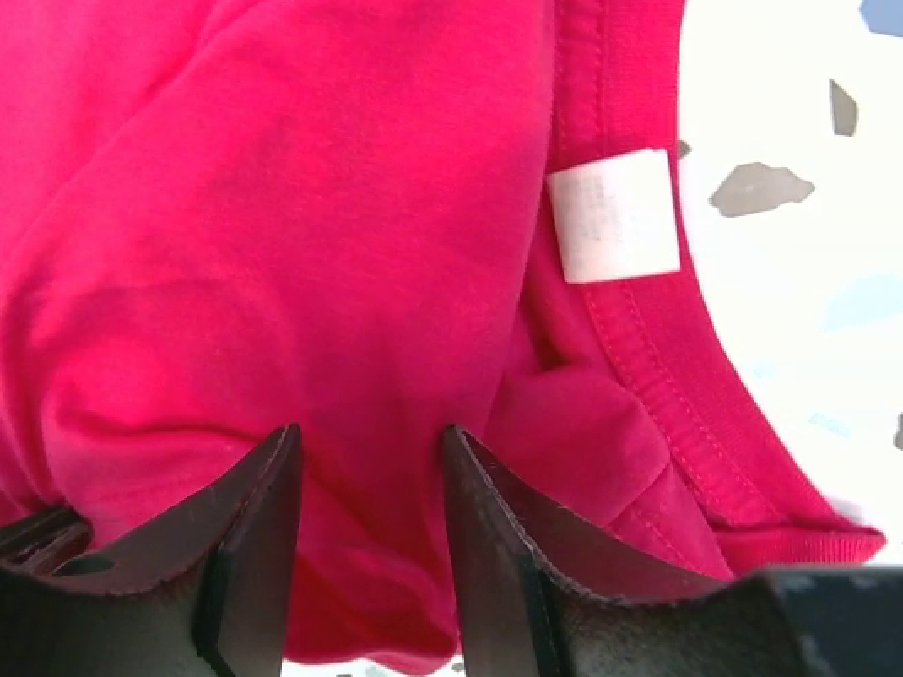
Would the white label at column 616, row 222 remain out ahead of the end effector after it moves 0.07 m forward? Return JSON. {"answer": false}
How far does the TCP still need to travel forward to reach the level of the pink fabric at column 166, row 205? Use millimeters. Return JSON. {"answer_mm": 45}
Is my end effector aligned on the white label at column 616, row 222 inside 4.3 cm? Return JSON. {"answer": false}
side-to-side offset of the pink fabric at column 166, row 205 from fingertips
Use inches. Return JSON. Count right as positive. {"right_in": -1.9}
